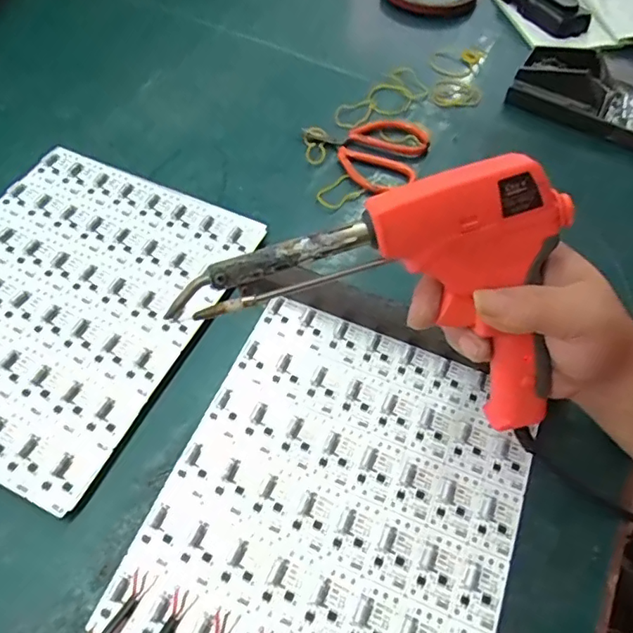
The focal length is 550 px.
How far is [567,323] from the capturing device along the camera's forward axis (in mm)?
264

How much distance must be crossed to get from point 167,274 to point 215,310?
153 millimetres

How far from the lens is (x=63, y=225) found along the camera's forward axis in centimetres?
43.8

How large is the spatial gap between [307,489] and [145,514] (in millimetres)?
97

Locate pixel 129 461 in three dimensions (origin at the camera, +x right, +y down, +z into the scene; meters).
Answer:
(-0.115, 0.089, 0.347)

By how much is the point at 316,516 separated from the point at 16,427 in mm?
193

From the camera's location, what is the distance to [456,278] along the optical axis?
10.52 inches

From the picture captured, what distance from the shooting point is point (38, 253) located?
1.386ft

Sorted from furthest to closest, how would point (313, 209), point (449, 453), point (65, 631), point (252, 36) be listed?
1. point (252, 36)
2. point (313, 209)
3. point (449, 453)
4. point (65, 631)

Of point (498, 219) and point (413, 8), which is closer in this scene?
point (498, 219)

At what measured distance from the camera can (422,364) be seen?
38.5 centimetres

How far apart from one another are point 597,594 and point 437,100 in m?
0.44

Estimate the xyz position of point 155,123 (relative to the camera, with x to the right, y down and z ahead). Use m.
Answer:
(-0.153, -0.184, 0.528)

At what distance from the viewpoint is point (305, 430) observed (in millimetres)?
359

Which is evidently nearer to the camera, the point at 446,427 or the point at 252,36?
the point at 446,427

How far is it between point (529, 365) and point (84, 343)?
286 mm

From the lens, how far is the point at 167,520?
329mm

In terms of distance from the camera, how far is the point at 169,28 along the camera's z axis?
61.0 centimetres

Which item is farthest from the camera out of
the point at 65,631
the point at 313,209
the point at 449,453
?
the point at 313,209

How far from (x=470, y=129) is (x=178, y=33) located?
1.105 feet

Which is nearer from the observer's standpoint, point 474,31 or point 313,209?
point 313,209

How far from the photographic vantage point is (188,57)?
576 millimetres

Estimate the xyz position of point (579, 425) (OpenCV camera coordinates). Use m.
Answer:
(0.170, 0.070, 0.355)
